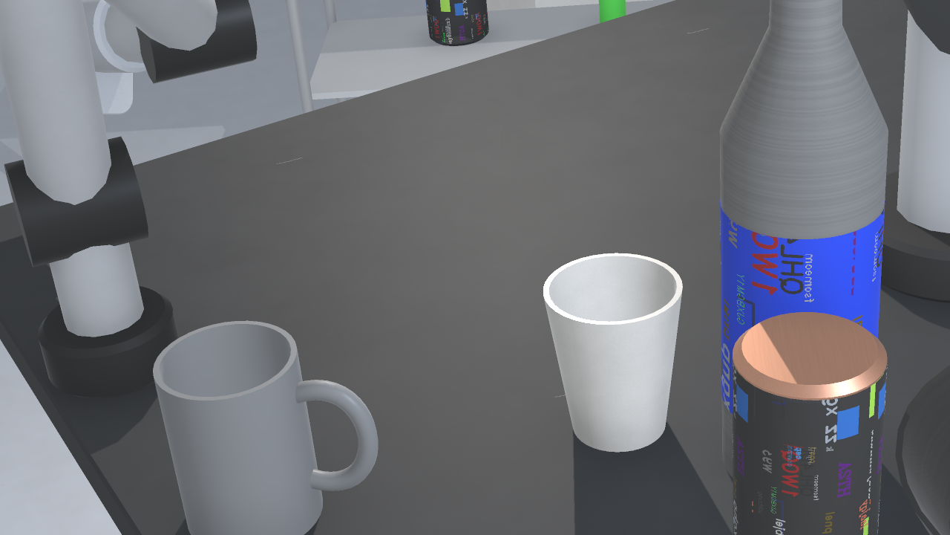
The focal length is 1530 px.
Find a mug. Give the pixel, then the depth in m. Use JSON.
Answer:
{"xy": [250, 432], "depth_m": 0.732}

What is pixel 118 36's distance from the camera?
3.307 ft

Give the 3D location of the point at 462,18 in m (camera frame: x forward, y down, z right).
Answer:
(1.850, -0.300, -0.016)

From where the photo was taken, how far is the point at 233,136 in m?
1.21

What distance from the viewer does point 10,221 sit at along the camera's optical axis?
111.5 centimetres

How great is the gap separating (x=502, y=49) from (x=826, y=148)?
1202 millimetres

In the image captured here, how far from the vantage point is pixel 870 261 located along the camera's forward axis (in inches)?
27.93

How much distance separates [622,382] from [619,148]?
380 millimetres

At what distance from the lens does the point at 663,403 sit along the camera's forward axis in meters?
0.81

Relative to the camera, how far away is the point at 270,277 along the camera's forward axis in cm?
101.0

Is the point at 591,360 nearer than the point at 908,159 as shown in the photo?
Yes

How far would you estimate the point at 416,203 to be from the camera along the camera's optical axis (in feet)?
3.56

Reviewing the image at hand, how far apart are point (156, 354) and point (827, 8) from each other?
44.7 cm

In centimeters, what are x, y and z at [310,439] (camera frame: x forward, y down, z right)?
(77.2, 8.7, -8.3)

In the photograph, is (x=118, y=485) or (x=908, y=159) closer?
(x=118, y=485)

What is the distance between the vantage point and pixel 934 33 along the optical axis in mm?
834

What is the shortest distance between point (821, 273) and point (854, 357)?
0.06 metres

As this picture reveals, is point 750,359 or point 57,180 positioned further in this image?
point 57,180
